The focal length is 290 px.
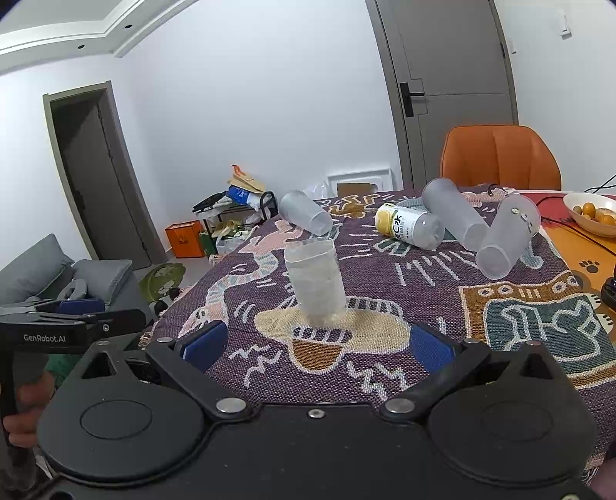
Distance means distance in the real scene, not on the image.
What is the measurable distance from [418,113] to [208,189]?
5.983 feet

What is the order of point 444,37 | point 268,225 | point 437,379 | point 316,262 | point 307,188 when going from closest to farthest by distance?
point 437,379 → point 316,262 → point 268,225 → point 444,37 → point 307,188

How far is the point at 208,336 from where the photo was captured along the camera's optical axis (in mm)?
109

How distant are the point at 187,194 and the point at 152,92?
1.06 m

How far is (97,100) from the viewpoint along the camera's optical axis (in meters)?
1.98

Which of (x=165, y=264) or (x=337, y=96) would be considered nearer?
(x=337, y=96)

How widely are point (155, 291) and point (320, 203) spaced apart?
2.01 metres

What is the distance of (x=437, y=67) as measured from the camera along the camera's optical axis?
142.0cm

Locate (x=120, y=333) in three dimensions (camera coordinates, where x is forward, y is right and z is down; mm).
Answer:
(168, -141, 57)

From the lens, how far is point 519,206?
363 millimetres

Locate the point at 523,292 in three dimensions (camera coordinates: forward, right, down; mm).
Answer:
(309, 278, 50)

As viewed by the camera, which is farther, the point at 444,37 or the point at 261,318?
the point at 444,37

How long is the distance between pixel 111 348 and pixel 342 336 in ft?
0.97

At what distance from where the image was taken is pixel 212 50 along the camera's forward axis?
1.73 meters

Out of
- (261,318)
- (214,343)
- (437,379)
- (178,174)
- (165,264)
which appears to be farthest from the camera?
(165,264)

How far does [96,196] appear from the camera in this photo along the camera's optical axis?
2437 mm

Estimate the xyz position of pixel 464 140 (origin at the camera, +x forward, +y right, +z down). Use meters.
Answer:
(0.846, 0.521, -0.399)

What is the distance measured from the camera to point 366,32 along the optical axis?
1.43 m

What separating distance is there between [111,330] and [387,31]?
202.5cm

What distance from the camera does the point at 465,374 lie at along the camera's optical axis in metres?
0.07

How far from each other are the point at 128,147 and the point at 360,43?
2416mm

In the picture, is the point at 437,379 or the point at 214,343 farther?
the point at 214,343

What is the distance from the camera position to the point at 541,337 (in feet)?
0.78
